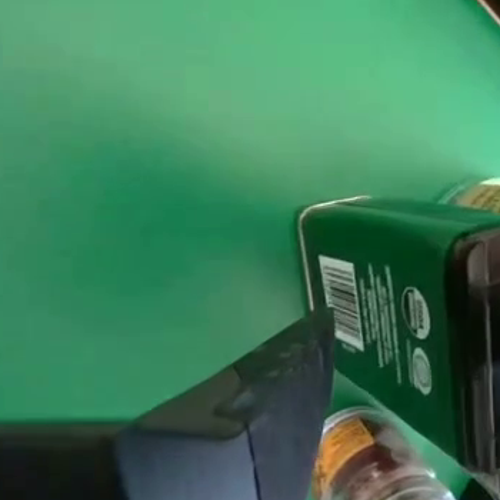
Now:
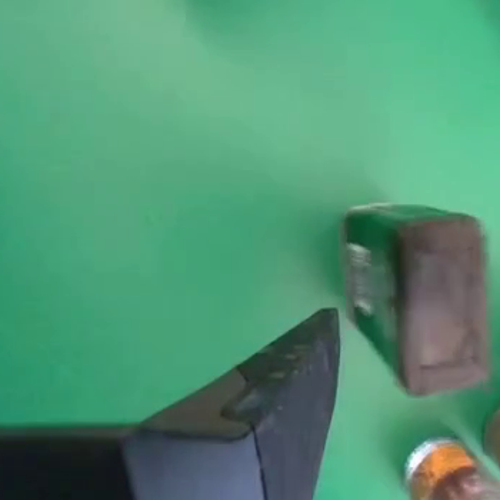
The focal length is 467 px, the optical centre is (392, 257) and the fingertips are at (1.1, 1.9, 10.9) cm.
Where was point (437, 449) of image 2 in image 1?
[334, 429]
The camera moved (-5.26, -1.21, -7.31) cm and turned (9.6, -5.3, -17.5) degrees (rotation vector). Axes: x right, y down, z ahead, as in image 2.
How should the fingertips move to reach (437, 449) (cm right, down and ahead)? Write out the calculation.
Same point in image 1: (334, 429)
Lens distortion: small
With the camera's turn undone = (334, 429) rotated by (-9.6, 5.3, 17.5) degrees = (310, 499)
Shift in x = 310 - 437 = -127 px
Pixels from centre = 310 - 392 = -82 px
Depth = (focal length * move right - pixels from centre * move ahead) / shift = (467 * (-5.26) - (-82) * (-7.31)) / (-127) = (-2456.42 - 599.42) / (-127) = -3055.84 / (-127) = 24.1 cm
Right of the camera = (x - centre x) * depth / focal length = (437 - 392) * 24.1 / 467 = 2.3 cm
Down from the camera = (y - centre y) * depth / focal length = (449 - 257) * 24.1 / 467 = 9.9 cm
Offset = (right, down, depth) - fingertips = (2.3, 9.9, 24.1) - (1.1, 1.9, 10.9) = (1.2, 8.0, 13.2) cm
If I closed now, would that point be between the fingertips? no
